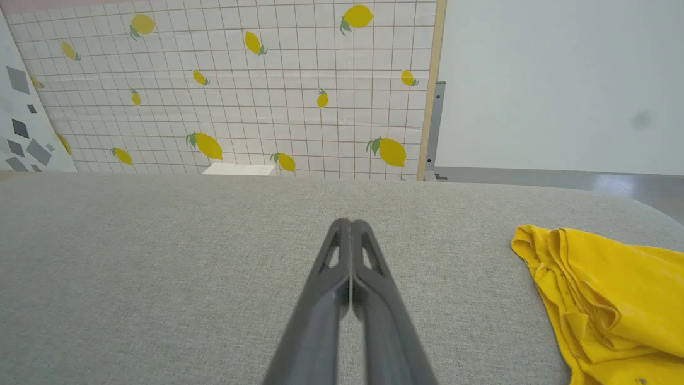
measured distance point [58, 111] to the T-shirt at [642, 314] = 144.1 centimeters.
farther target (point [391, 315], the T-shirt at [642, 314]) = The T-shirt at [642, 314].
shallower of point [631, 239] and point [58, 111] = Point [631, 239].
